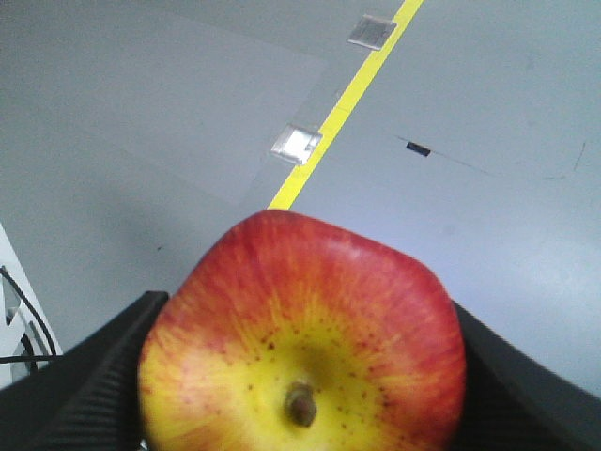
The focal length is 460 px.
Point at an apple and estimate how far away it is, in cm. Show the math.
Location: (307, 337)
Endpoints: (150, 330), (460, 330)
Size in the image = 460 − 150 = 310 px
Physical size ≈ 6.3 cm
Depth = focal length × physical size / size in the image = 460 × 6.3 / 310 = 9.3 cm
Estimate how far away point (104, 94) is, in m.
1.606
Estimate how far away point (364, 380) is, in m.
0.092
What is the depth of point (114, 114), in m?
1.553
